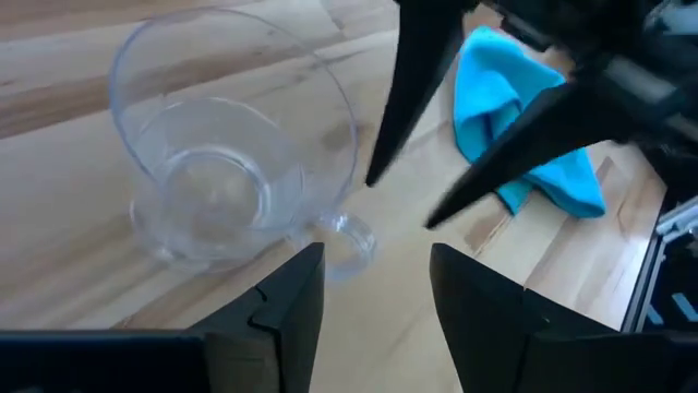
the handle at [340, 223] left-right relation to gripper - Left.
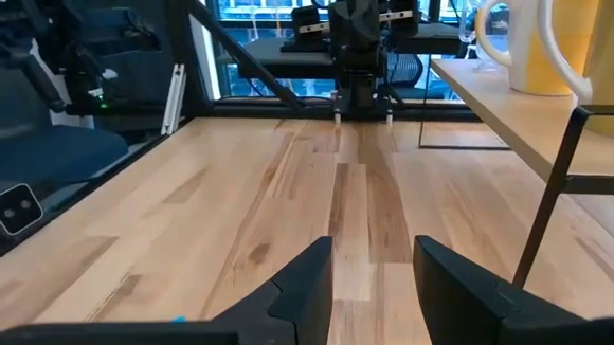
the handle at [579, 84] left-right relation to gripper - Right.
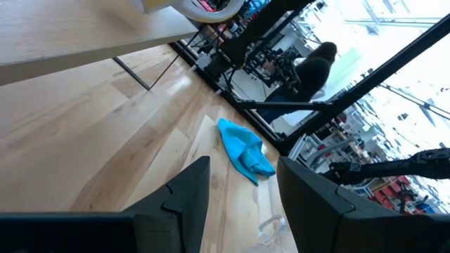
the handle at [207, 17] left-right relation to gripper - Left.
